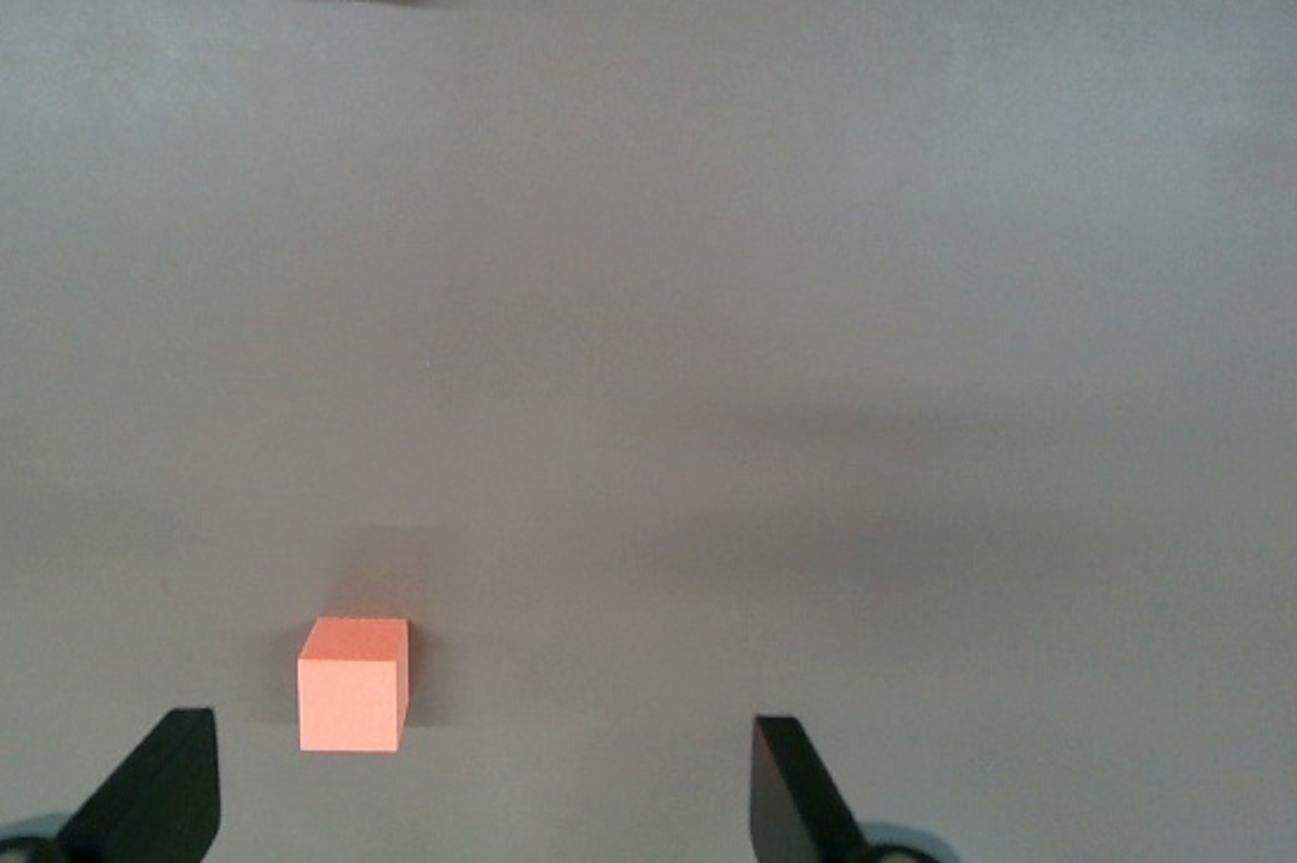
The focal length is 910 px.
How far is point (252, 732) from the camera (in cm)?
62.2
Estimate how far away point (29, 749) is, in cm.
61.7
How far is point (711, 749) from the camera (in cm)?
63.8
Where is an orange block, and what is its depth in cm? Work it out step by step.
Pixel: (355, 657)
Edges: (352, 617), (352, 749)
Size in pixels = 749 − 617 = 132 px
Real size ≈ 8.2 cm
Distance from the camera = focal length × real size / size in pixels = 910 × 8.2 / 132 = 56.5 cm
